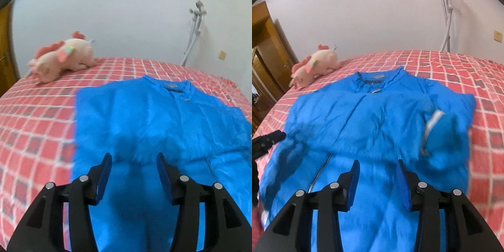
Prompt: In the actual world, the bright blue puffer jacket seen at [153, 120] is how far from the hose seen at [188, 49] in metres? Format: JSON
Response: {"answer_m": 0.841}

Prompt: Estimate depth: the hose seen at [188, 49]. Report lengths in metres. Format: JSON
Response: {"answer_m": 0.667}

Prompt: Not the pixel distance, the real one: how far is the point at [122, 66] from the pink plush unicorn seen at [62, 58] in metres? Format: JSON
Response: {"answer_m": 0.266}

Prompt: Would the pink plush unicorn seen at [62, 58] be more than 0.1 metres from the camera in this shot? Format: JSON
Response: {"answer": true}

